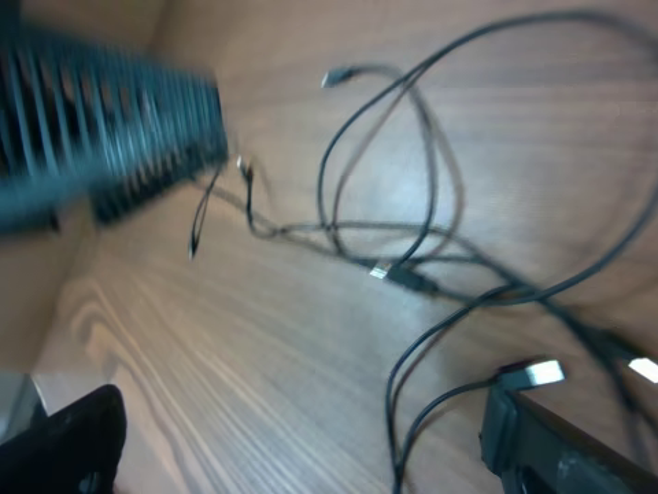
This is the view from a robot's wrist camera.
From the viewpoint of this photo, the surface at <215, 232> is fifty centimetres away.
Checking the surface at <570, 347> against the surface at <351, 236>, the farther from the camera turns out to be the surface at <351, 236>.
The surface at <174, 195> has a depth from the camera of fifty-nine centimetres.
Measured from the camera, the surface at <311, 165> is forty-two centimetres away.
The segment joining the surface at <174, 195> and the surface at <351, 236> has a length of thirty-three centimetres.
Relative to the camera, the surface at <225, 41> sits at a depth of sixty-one centimetres.
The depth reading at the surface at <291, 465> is thirty-four centimetres.
